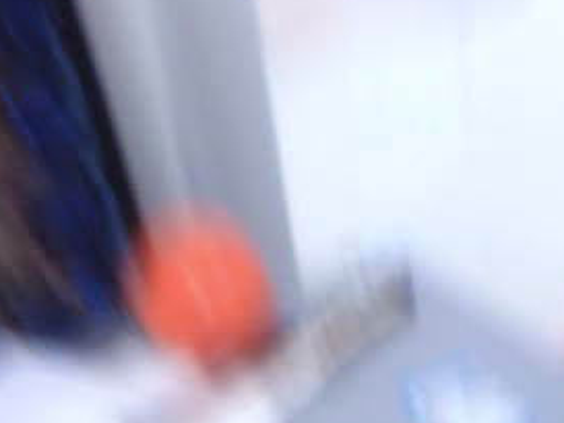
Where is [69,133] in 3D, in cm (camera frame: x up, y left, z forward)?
(5.9, 15.7, 72.0)

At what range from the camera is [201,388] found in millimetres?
491

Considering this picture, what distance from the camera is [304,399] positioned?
18.95 inches

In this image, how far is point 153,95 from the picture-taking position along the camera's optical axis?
87.1 cm

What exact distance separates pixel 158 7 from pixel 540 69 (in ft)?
1.155

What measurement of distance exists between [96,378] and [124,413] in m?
0.043

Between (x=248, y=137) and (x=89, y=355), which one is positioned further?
(x=248, y=137)

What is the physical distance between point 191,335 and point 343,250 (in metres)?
0.316

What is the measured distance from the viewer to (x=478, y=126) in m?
0.836

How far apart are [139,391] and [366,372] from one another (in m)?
0.120

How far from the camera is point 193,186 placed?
910 millimetres

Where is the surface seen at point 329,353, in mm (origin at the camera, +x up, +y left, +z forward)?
(-78, -26, 516)

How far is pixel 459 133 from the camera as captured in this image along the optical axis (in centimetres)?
82.9

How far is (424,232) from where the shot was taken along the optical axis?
2.761 feet

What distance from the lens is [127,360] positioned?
53.7cm

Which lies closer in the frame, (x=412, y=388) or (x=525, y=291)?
(x=412, y=388)

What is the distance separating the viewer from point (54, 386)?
0.523 metres

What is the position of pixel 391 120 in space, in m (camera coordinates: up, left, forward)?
(0.077, -0.092, 0.784)

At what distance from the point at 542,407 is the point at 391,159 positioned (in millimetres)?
380

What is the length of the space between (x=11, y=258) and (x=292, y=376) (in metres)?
0.287
